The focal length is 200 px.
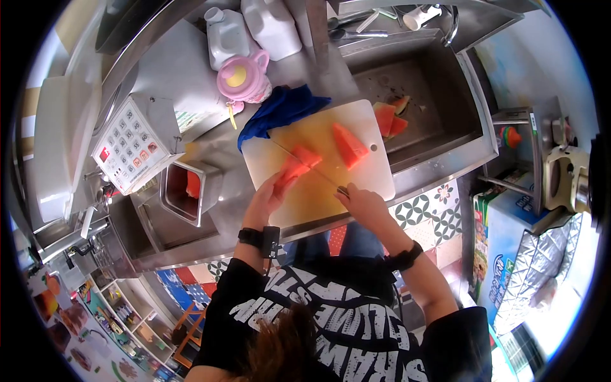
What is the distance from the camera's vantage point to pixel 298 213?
1.924 ft

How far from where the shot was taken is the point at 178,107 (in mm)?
304

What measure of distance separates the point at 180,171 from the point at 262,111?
1.086ft

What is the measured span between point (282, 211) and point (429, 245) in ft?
4.862

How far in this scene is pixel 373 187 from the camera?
53.0 cm

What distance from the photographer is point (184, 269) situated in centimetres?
193.7

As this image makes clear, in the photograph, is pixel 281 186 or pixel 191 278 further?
pixel 191 278

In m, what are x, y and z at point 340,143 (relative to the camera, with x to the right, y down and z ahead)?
(0.083, -0.101, 0.486)

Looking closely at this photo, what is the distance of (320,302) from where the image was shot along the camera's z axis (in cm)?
30.3

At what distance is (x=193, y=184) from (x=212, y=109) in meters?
0.233

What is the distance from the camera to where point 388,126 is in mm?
721

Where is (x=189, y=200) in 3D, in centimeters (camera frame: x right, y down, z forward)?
(-39.0, 5.3, 55.5)

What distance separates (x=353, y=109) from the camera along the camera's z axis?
47.7cm

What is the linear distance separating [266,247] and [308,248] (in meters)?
0.252

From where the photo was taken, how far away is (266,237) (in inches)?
15.58

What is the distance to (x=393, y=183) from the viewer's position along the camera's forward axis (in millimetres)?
514

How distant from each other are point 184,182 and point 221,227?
203mm

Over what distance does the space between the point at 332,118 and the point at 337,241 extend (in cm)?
41.3

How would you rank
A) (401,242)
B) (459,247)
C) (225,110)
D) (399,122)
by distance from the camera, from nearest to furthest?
(401,242), (225,110), (399,122), (459,247)

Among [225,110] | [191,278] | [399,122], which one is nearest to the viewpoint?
[225,110]

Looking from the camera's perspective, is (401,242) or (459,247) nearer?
(401,242)

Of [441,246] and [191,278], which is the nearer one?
[441,246]

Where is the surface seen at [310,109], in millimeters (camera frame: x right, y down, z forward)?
(6, -196, 493)
